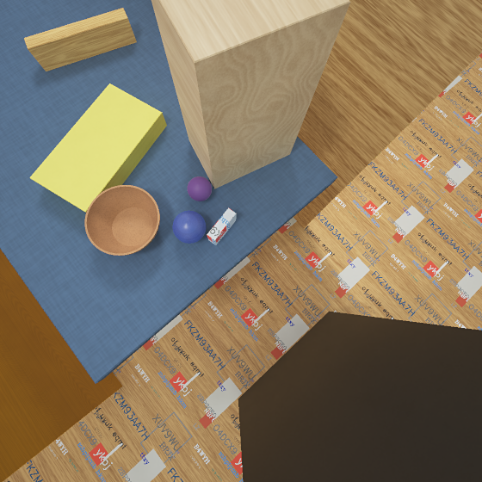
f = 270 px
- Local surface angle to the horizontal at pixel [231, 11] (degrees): 0
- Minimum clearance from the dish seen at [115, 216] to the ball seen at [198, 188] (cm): 5.3
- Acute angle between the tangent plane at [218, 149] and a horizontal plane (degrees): 90
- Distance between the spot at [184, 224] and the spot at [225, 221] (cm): 6.1
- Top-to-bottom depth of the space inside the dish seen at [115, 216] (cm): 4.1
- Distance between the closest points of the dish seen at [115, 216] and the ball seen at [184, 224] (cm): 1.9
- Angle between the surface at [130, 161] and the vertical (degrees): 1
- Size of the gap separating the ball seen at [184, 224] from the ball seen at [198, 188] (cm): 2.2
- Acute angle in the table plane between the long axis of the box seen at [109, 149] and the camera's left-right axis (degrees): 59
